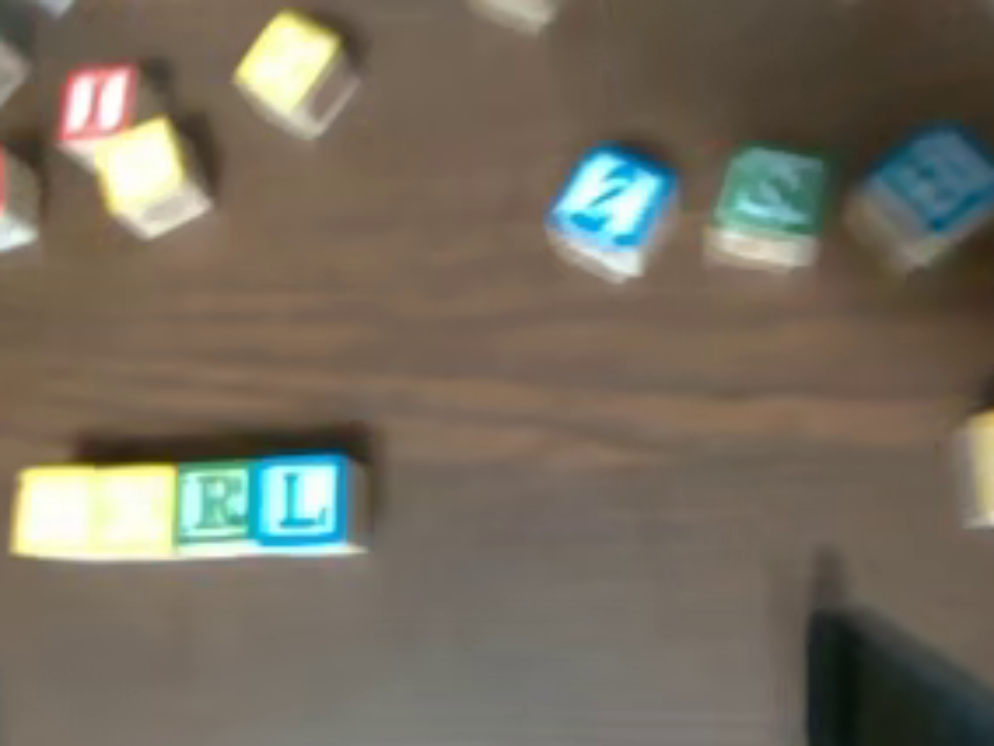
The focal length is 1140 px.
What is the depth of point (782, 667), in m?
0.350
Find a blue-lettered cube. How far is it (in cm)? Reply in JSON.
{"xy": [939, 187], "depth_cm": 34.9}
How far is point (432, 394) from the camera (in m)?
0.406
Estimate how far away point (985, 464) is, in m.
0.330
